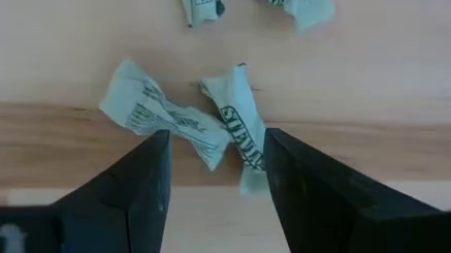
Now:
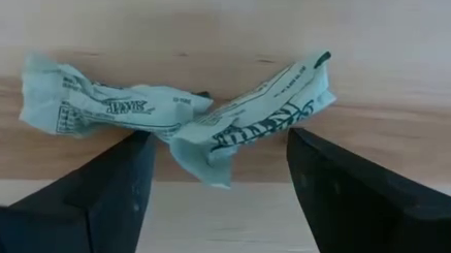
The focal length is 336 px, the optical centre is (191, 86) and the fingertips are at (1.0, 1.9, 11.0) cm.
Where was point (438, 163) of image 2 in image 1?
[380, 163]
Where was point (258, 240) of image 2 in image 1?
[246, 231]
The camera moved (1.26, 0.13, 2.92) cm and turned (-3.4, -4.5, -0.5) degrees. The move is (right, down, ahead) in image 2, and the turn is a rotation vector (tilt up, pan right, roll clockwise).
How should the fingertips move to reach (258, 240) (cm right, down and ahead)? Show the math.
In image 1: (246, 231)
Lens distortion: small
Corrected for the turn = (246, 231) rotated by (3.4, 4.5, 0.5) degrees = (271, 211)
Shift in y = 211 - 240 = -29 px
Pixels from centre = 211 - 86 = 125 px
Depth = (focal length * move down - pixels from centre * move ahead) / shift = (336 * 0.13 - 125 * 2.92) / (-29) = (43.68 - 365) / (-29) = -321.32 / (-29) = 11.1 cm
Right of the camera = (x - centre x) * depth / focal length = (258 - 191) * 11.1 / 336 = 2.2 cm
Down from the camera = (y - centre y) * depth / focal length = (240 - 86) * 11.1 / 336 = 5.1 cm
Offset = (right, down, depth) - fingertips = (2.2, 5.1, 11.1) - (1.0, 1.9, 11.0) = (1.2, 3.2, 0.1) cm
If I closed now, would that point be between the fingertips? no
